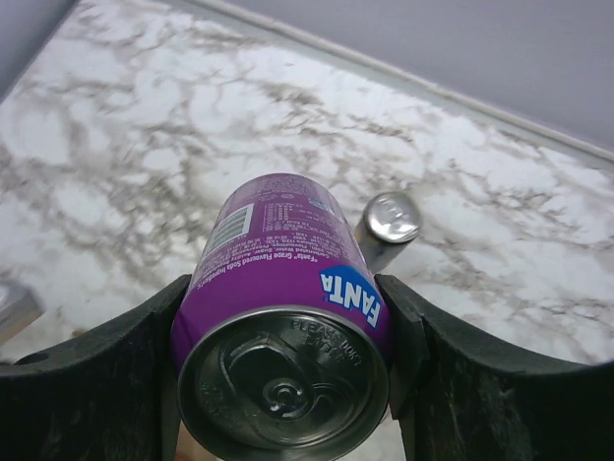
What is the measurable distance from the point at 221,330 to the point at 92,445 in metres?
0.033

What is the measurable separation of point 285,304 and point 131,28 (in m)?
0.681

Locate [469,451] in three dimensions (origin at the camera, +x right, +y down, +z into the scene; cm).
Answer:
(3.0, 4.0, 7.0)

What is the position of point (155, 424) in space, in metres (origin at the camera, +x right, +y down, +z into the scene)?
(-0.037, 0.048, 0.094)

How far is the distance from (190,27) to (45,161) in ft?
0.985

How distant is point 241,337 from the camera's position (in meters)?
0.093

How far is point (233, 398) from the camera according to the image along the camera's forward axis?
9.8 centimetres

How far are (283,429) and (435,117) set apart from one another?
0.560 metres

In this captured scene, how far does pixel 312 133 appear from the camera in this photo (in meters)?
0.563

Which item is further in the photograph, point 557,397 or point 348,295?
point 348,295

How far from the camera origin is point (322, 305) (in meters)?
0.093

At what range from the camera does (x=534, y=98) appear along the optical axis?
54.7cm

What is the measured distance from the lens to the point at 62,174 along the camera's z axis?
535mm

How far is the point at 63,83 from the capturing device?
22.79 inches

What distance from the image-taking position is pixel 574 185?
54.9 cm

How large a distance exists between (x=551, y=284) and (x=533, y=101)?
259mm

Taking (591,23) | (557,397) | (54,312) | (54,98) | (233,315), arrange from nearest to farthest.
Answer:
(557,397) < (233,315) < (591,23) < (54,312) < (54,98)

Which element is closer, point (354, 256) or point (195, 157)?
point (354, 256)

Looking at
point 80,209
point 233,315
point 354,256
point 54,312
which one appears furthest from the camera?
point 80,209

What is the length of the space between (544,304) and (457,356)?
0.510 metres

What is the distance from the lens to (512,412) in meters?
0.054

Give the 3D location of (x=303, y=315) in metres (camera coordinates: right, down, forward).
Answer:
(-0.001, 0.020, 0.091)

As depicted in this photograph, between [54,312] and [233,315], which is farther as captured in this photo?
[54,312]
